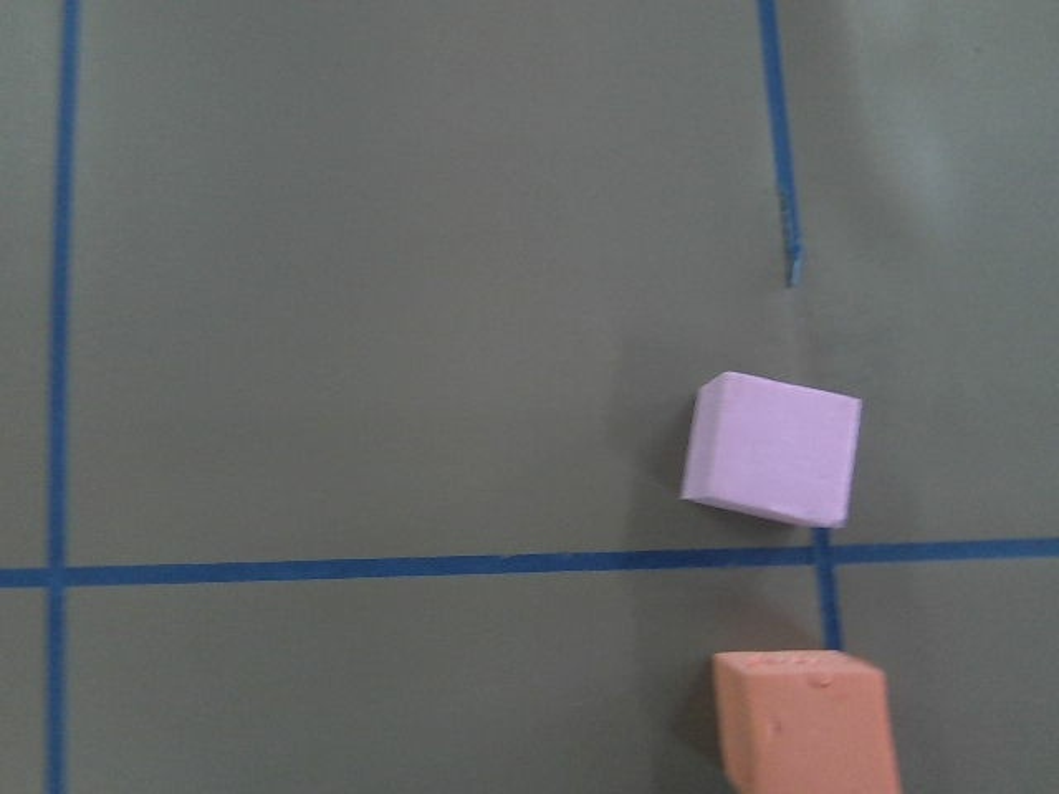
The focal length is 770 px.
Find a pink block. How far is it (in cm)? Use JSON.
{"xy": [773, 449], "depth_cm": 34.9}
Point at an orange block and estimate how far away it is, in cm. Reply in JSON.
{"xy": [806, 720], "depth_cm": 32.2}
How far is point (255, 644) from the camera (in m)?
0.40
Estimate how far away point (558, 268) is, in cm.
42.2
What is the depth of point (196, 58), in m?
0.44
